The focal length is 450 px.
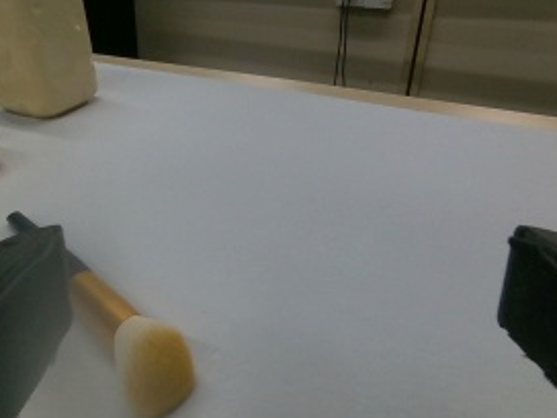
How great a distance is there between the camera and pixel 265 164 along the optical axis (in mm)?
332

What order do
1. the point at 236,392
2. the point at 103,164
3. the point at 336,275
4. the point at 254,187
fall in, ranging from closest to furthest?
the point at 236,392
the point at 336,275
the point at 254,187
the point at 103,164

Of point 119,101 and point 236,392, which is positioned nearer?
point 236,392

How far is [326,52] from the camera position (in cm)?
149.4

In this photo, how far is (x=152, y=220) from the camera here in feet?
0.88

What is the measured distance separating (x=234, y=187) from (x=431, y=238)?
0.13 metres

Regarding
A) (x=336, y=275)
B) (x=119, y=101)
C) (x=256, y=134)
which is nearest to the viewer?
(x=336, y=275)

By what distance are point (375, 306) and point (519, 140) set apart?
0.795 feet

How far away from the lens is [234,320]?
202mm

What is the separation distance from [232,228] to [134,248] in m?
0.06

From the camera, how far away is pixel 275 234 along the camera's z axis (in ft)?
0.85

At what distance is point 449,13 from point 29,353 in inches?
58.89

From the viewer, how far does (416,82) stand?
1.46 meters

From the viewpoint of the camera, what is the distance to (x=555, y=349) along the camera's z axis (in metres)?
0.07

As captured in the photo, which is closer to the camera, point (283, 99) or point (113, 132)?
point (113, 132)

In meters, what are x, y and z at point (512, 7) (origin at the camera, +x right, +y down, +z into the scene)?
(0.643, -0.556, 1.278)

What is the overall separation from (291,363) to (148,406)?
0.196 ft

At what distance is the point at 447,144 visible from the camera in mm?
367

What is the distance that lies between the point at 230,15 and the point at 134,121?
4.234ft

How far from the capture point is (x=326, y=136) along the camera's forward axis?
37.6cm

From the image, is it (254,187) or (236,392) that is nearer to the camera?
(236,392)

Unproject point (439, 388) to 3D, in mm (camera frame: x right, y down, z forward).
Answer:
(62, 70, 177)

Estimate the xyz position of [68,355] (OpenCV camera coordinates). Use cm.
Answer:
(-8.9, 6.2, 18.0)
